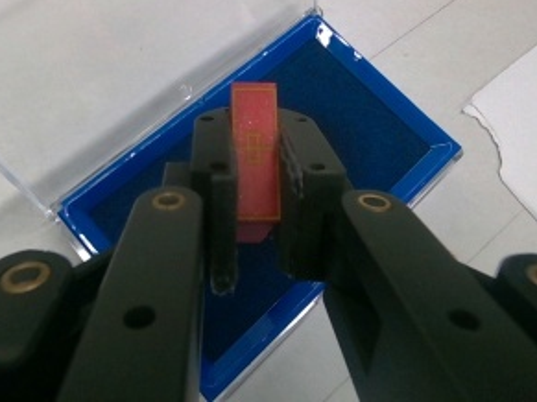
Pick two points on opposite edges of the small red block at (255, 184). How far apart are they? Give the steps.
Real span ≈ 4.3 cm
Endpoints: (255, 83), (255, 242)
Span in pixels = 242 − 83 = 159 px
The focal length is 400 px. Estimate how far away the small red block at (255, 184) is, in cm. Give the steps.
Distance = focal length × real span ÷ span in pixels = 400 × 4.3 ÷ 159 = 10.8 cm
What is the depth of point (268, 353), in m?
0.144
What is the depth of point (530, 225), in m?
0.165
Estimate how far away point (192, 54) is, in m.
0.178
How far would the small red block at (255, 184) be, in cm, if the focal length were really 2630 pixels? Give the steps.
Distance = focal length × real span ÷ span in pixels = 2630 × 4.3 ÷ 159 = 71.1 cm
